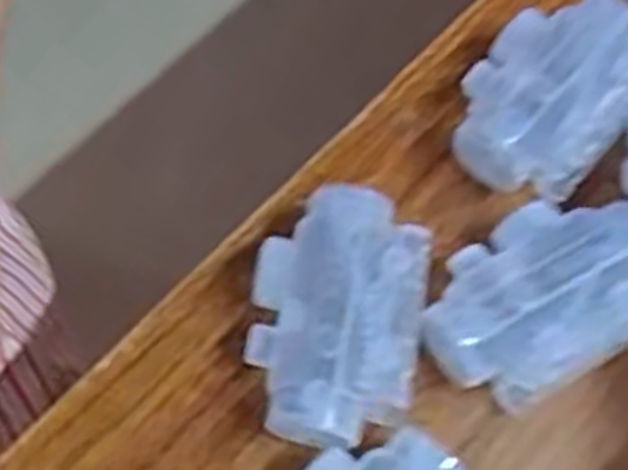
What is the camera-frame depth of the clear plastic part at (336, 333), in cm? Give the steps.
Edges: (356, 186), (318, 447)
Real size across the view: about 7.4 cm
Size in pixels = sqrt((356 - 318)^2 + (447 - 186)^2) = 264 px
Focal length: about 1050 px
Depth = focal length * real size / size in pixels = 1050 * 7.4 / 264 = 29.4 cm
